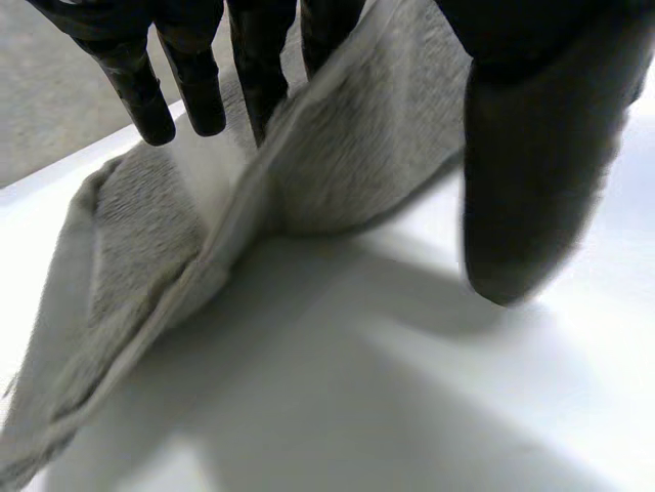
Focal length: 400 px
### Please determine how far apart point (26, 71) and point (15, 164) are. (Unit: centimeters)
about 12.4 cm

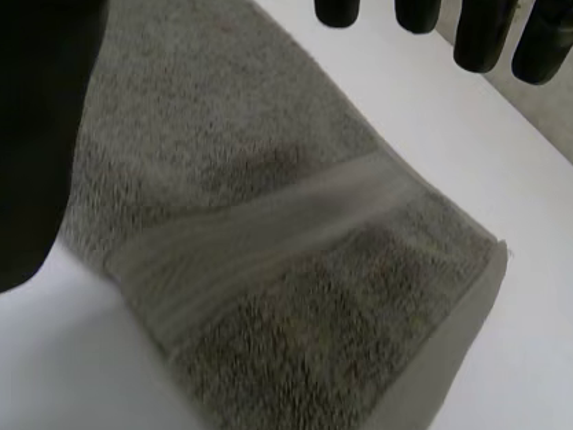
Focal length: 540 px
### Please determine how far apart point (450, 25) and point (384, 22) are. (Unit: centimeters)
about 11.6 cm

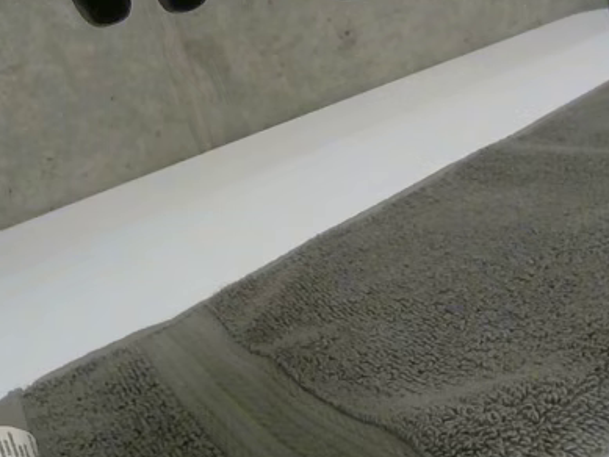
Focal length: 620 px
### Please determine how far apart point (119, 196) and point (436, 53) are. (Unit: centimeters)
about 46.0 cm

